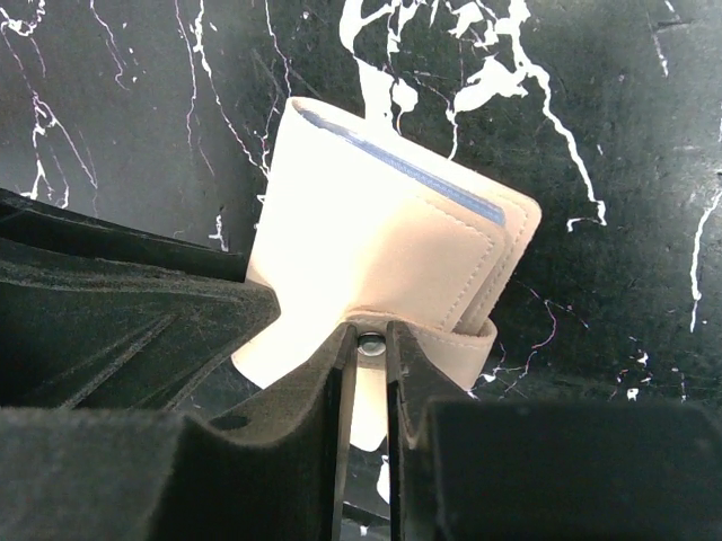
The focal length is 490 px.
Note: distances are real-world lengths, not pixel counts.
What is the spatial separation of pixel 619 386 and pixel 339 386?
0.306ft

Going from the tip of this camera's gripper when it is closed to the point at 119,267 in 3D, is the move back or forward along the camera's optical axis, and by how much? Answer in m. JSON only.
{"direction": "back", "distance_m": 0.021}

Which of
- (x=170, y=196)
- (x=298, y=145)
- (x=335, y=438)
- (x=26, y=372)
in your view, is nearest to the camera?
(x=335, y=438)

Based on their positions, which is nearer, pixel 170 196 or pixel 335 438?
pixel 335 438

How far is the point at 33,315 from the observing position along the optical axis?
117mm

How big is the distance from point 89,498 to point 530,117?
0.401ft

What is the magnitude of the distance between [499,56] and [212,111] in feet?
0.313

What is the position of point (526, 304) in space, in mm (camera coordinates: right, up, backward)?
(50, -10, -146)

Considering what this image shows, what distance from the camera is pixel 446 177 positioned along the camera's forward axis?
13.6cm

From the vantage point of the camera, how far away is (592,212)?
0.126 meters

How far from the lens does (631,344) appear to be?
0.136 m

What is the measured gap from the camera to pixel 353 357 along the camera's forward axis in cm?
13.7

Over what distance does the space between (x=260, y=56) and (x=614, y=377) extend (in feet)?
0.475

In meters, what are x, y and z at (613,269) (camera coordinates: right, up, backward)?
(0.069, 0.000, -0.130)

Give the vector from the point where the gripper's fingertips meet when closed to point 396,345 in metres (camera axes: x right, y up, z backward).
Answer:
(0.006, 0.001, 0.032)

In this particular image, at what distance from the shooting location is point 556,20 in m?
0.111

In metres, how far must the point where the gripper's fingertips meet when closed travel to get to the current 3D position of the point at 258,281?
0.044

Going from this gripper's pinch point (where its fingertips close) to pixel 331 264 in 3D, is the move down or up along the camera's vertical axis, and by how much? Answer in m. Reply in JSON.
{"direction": "up", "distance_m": 0.021}

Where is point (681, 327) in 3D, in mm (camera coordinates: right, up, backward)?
(88, -16, -128)

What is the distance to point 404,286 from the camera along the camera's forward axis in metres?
0.147

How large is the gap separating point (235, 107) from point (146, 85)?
0.037 m

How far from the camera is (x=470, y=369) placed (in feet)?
0.492

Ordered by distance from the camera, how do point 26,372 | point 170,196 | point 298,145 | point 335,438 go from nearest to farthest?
point 335,438 → point 26,372 → point 298,145 → point 170,196

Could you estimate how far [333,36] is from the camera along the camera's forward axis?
0.137 metres

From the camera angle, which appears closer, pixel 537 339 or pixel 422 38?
pixel 422 38

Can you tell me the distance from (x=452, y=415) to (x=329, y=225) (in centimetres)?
12.2

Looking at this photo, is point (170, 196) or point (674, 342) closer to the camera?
point (674, 342)
